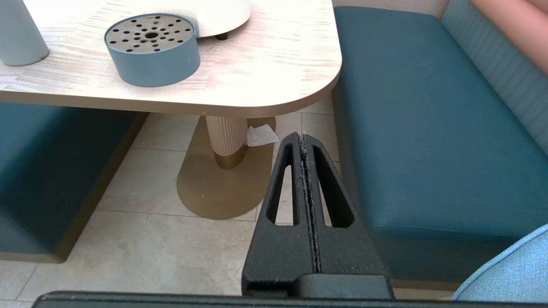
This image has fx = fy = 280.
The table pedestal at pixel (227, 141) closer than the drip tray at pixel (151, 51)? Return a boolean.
False
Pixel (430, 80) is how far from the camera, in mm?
Roughly 893 mm.
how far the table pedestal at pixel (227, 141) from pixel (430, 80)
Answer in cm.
Roughly 75.0 cm.
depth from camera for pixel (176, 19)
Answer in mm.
Roughly 409 mm.
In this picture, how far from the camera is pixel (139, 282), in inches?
Roughly 34.9 in.
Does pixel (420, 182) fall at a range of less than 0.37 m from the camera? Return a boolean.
False
